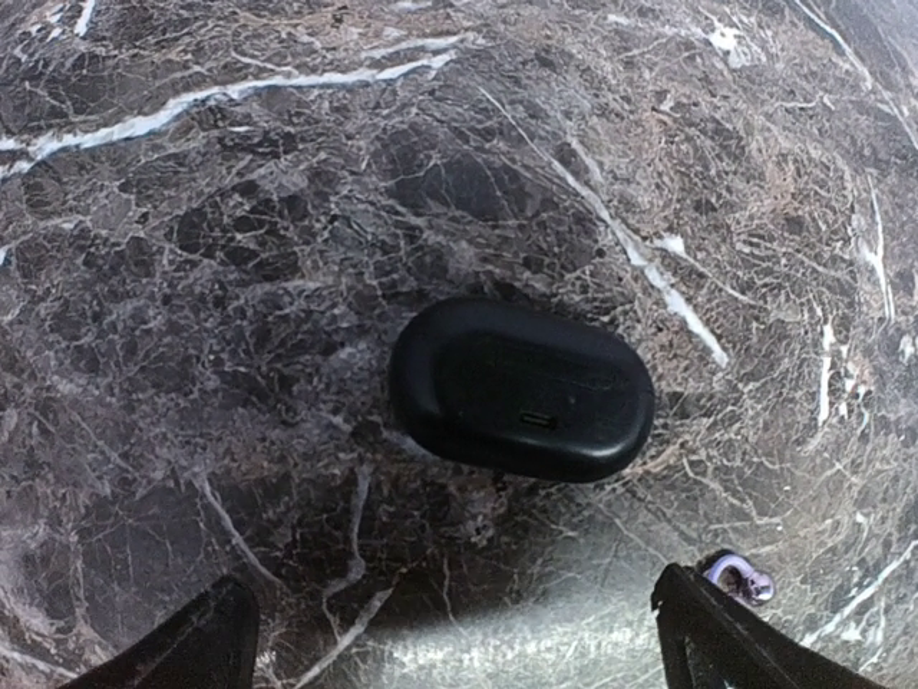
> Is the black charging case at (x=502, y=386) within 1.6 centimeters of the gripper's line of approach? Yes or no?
No.
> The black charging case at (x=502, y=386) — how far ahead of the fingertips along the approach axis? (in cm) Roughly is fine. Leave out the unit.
3
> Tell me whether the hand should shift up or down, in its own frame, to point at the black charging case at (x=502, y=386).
up
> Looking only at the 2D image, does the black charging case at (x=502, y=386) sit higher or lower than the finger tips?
Higher.
